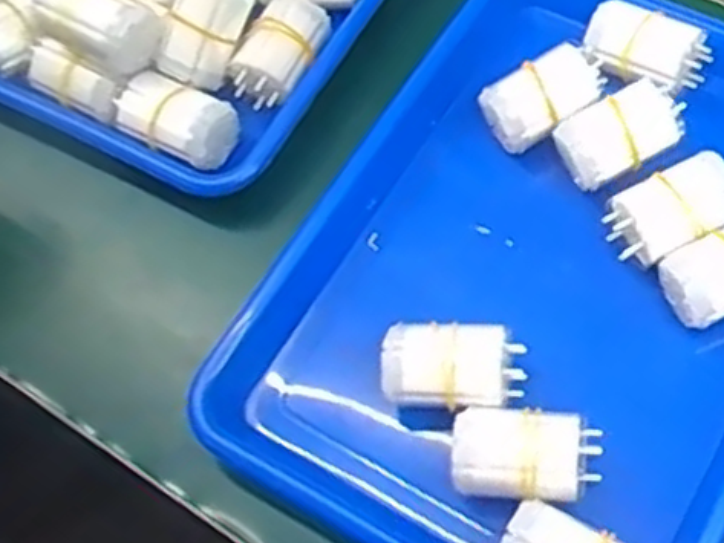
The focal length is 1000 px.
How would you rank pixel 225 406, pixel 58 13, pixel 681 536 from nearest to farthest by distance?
pixel 681 536, pixel 225 406, pixel 58 13

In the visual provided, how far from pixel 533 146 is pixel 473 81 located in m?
0.058

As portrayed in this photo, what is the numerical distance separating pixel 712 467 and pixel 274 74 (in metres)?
0.309

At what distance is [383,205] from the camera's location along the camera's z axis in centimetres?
53.8

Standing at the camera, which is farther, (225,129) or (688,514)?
(225,129)

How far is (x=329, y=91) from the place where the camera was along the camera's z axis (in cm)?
55.8

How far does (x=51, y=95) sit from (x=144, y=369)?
0.169 metres

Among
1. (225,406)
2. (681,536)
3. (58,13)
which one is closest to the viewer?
(681,536)

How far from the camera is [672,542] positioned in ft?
1.403

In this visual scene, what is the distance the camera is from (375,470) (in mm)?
489

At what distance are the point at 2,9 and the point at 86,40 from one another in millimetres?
85

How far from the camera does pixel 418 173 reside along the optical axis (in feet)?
1.792

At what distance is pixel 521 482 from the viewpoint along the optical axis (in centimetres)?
42.9

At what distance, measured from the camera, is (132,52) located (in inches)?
21.93

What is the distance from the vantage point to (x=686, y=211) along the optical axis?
0.472 metres

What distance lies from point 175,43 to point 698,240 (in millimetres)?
300

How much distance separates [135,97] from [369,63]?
12.9 centimetres

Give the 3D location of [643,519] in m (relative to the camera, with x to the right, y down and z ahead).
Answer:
(0.126, 0.111, 0.439)

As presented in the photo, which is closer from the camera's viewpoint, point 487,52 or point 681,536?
point 681,536

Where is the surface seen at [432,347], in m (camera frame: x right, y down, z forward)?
(0.033, 0.035, 0.462)

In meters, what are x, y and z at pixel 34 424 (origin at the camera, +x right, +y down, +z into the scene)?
(-0.361, 0.169, 1.166)

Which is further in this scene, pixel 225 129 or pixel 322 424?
pixel 225 129

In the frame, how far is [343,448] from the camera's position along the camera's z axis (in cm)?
49.7
